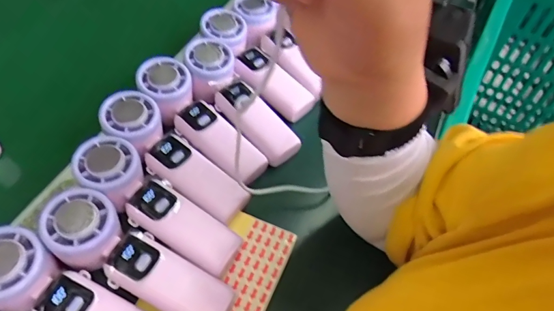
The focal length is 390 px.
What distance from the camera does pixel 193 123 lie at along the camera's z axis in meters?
0.40

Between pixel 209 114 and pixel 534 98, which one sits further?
pixel 534 98

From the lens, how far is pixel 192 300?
31.5cm

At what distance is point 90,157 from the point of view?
34.2 cm

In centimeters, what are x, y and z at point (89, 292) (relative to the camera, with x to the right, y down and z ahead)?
(-14.3, 10.5, 29.8)

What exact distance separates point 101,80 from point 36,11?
0.15 m

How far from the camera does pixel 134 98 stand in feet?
1.28

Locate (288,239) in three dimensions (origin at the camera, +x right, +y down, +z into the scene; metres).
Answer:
(0.011, 0.078, 0.366)

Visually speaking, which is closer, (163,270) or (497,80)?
(163,270)

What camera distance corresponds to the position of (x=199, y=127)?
40.1cm

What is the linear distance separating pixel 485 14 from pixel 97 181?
0.68m

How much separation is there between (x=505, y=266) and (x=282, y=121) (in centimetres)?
26.6

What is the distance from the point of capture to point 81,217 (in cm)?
31.0

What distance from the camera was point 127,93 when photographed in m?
0.39

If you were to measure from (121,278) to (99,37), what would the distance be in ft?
1.74

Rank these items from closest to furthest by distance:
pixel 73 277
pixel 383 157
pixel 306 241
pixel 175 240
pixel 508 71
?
pixel 383 157, pixel 73 277, pixel 175 240, pixel 306 241, pixel 508 71

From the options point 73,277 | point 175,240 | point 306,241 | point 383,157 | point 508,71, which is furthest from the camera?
point 508,71

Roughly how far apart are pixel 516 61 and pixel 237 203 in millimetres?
598

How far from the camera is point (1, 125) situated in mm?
735

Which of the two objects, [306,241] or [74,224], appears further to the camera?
[306,241]

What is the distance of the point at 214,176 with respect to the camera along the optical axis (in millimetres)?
379

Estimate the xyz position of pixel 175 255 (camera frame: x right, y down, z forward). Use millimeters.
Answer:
(-86, 84, 328)

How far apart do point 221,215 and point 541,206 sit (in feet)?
0.81
